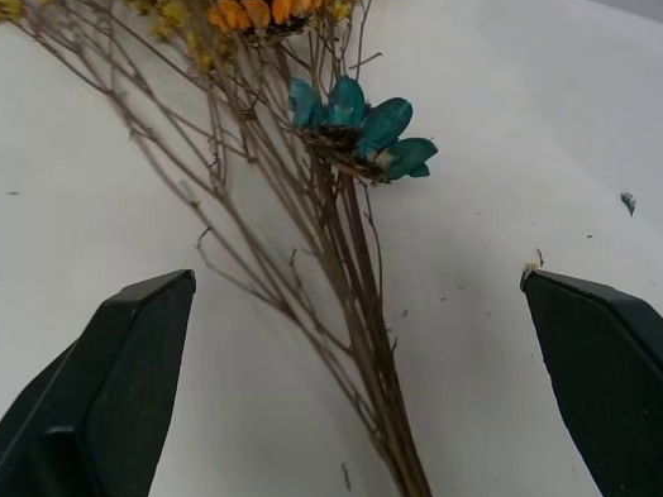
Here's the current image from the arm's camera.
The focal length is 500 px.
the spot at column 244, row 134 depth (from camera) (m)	0.187
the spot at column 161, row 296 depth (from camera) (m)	0.084
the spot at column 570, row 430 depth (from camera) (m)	0.089
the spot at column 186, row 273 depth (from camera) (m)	0.100
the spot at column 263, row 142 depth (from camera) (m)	0.186
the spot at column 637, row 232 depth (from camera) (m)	0.202
